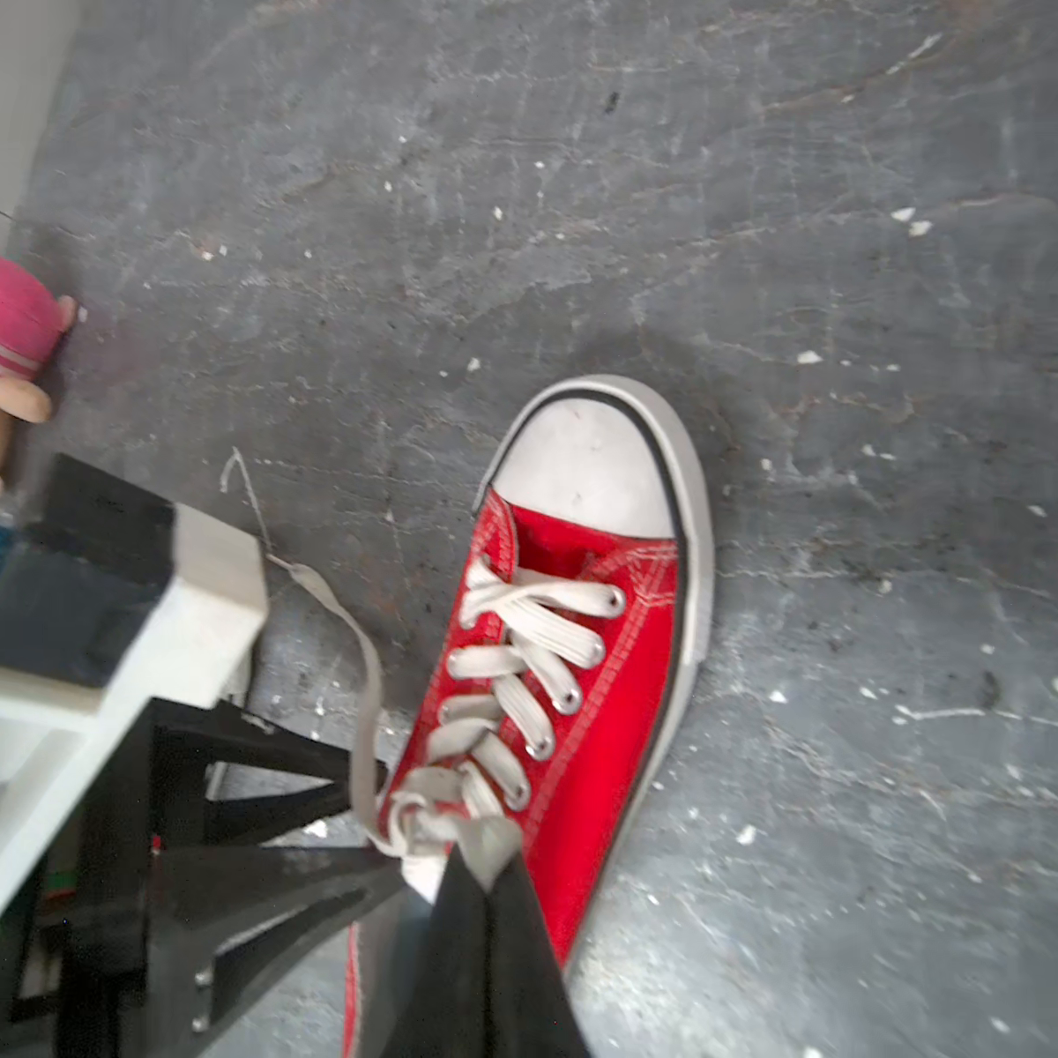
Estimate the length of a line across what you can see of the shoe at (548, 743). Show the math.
Actual span ≈ 8.0 cm
Edge pixels: (428, 689), (647, 789)
Apparent span = √((647 − 428)² + (789 − 689)²) = 241 px
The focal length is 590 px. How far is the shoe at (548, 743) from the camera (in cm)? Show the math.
Distance = focal length × actual span ÷ apparent span = 590 × 8.0 ÷ 241 = 19.6 cm
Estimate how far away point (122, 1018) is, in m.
0.134
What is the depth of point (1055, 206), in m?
0.190
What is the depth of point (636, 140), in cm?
25.5
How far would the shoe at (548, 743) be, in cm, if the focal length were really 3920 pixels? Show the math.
Distance = focal length × actual span ÷ apparent span = 3920 × 8.0 ÷ 241 = 130.1 cm
